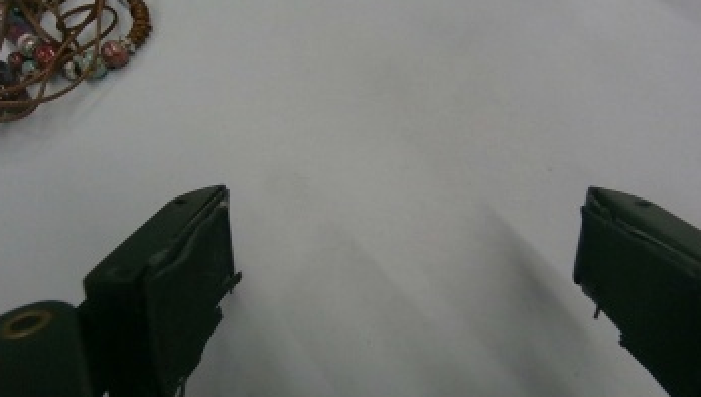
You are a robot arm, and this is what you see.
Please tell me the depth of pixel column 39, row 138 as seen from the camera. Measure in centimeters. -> around 13.9 cm
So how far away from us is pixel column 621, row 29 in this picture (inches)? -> around 5.7 in
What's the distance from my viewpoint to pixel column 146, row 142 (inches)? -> around 5.4 in
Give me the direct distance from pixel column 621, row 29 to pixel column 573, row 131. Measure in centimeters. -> around 4.8 cm
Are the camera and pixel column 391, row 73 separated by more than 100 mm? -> yes
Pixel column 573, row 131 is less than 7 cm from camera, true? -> no
